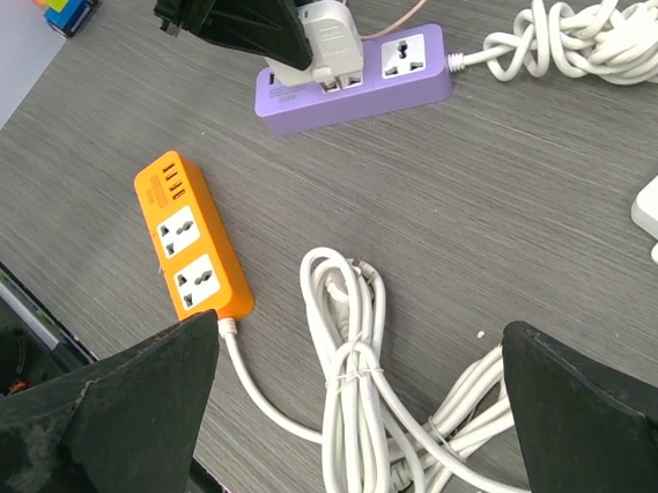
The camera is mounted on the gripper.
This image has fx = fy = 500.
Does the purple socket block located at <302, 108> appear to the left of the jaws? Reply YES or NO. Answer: YES
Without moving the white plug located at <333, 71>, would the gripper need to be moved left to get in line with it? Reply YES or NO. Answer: YES
